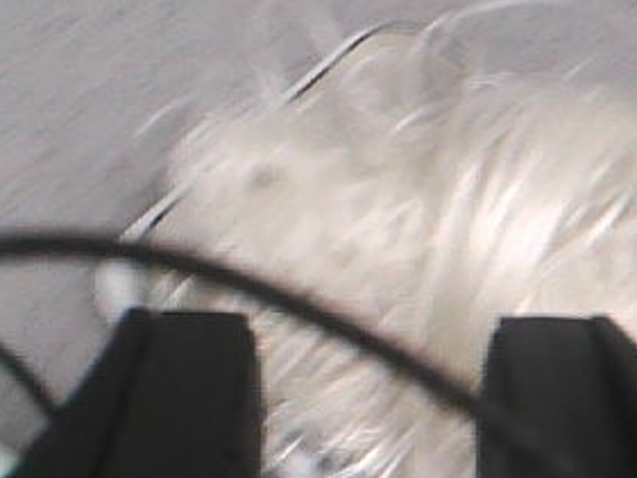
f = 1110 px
- Tell me how far into the scene the spot at column 304, row 263 sits, measured from the camera.
- approximately 0.325m
- Check whether the distance from the camera to the spot at column 529, row 325 is below 0.08m.
- no
- Roughly how far is the spot at column 434, row 12 from the spot at column 193, row 3 in the actual scene?
- approximately 0.093m
- Work out how far the spot at column 304, row 263 is from the spot at column 529, row 325.
- approximately 0.215m
- Okay, the spot at column 366, row 431 versus the spot at column 415, row 21: which one's closer to the camera?
- the spot at column 366, row 431
